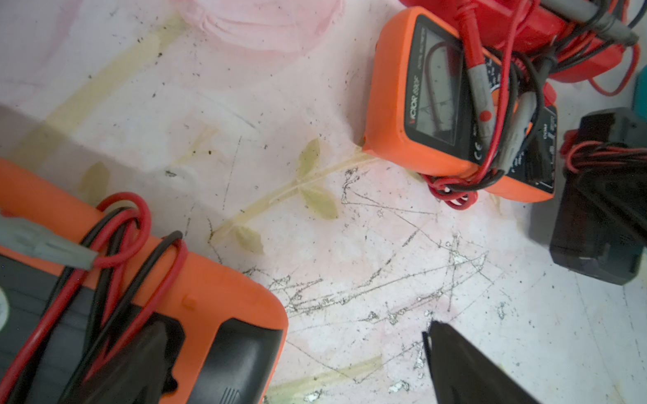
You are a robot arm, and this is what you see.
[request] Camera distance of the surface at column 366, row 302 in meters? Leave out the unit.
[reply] 0.195
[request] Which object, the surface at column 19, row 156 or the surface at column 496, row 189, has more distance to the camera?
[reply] surface at column 496, row 189
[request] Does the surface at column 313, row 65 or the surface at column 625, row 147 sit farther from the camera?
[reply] surface at column 625, row 147
